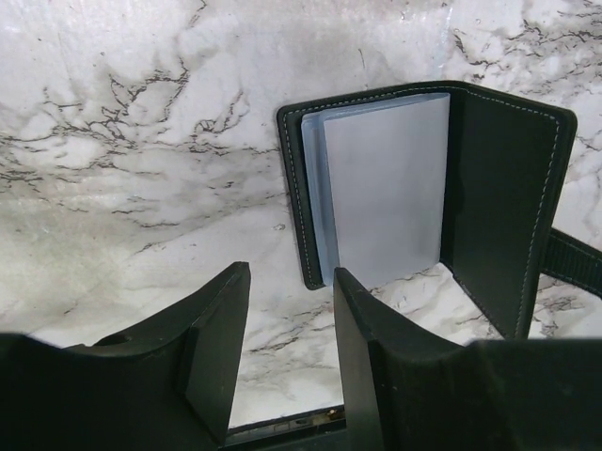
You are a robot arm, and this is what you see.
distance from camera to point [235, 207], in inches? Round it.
approx. 7 in
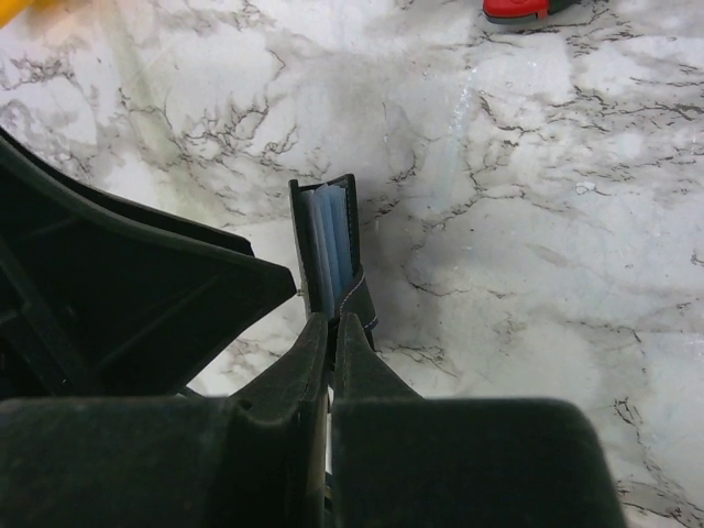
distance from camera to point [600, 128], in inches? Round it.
approx. 7 in
